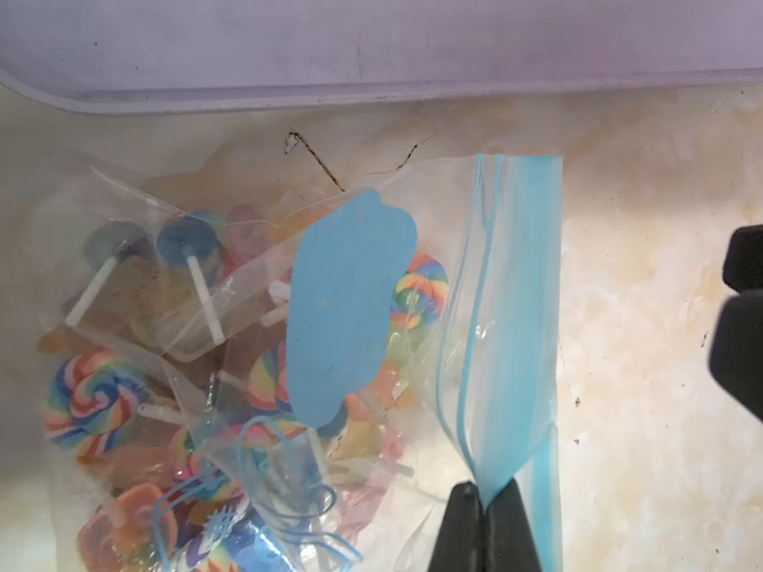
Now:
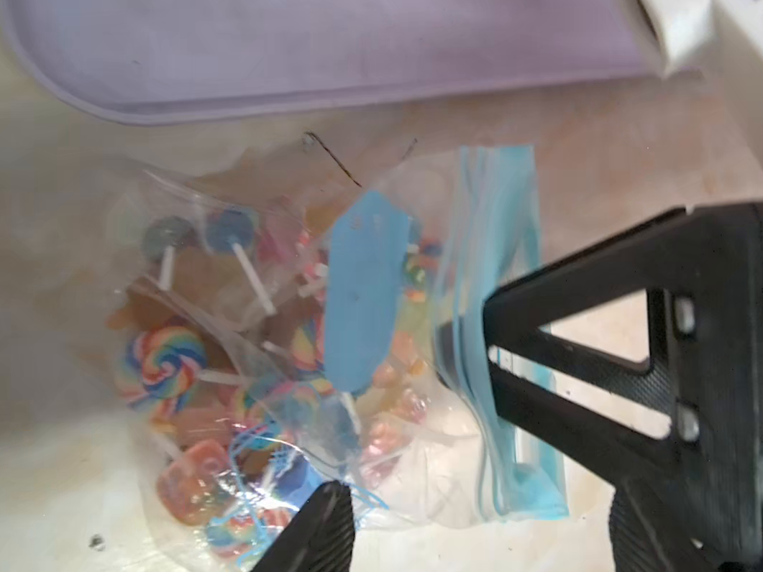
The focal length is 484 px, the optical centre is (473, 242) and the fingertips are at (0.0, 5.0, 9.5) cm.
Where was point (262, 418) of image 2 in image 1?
[205, 466]
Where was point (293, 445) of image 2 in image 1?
[242, 499]
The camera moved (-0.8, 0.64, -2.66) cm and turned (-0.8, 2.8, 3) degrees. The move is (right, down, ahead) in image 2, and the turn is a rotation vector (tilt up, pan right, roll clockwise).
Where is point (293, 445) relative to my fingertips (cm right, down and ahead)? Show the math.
In image 1: (242, 499)
Lens distortion: small
Corrected for the turn = (242, 499) rotated by (0.8, -2.8, -3) degrees = (228, 509)
Disparity in x = 228 - 293 = -65 px
Pixels from centre = 228 - 473 = -245 px
Depth = (focal length * move right - pixels from centre * move ahead) / disparity = (484 * (-0.8) - (-245) * (-2.66)) / (-65) = (-387.2 - 651.7) / (-65) = -1038.9 / (-65) = 16.0 cm
Right of the camera ≈ -6.0 cm
Down from the camera ≈ 6.3 cm
Offset = (right, down, depth) - fingertips = (-6.0, 6.3, 16.0) - (0.0, 5.0, 9.5) = (-6.0, 1.3, 6.5) cm
If I closed now, would that point be between the fingertips? no
